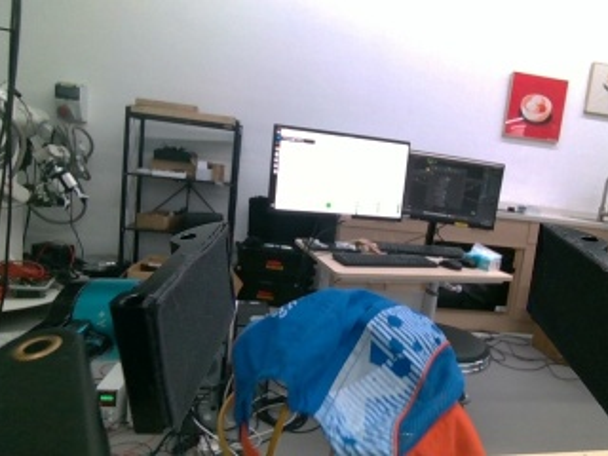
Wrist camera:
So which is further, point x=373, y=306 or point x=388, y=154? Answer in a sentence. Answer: Of point x=373, y=306 and point x=388, y=154, the one with the larger depth is point x=388, y=154.
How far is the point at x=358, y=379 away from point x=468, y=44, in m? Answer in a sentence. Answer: Between the point at x=358, y=379 and point x=468, y=44, the distance is 3.43m.
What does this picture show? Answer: It shows a cluttered lab or office with a draped piece of fabric in the foreground and a desk with two monitors behind it.
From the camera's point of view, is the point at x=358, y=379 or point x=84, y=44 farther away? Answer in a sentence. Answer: Of point x=84, y=44 and the point at x=358, y=379, the more distant from the viewpoint is point x=84, y=44.
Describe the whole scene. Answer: A colourful piece of fabric is held up in the foreground between dark gripper-like parts. Behind it are a desk with monitors and keyboards, a black shelf unit and some robot equipment on the left. The back wall is pale, with pictures hanging at the right, and cables lie on the floor.
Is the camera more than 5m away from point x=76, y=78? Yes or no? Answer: no
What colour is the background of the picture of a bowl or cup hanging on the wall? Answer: Red
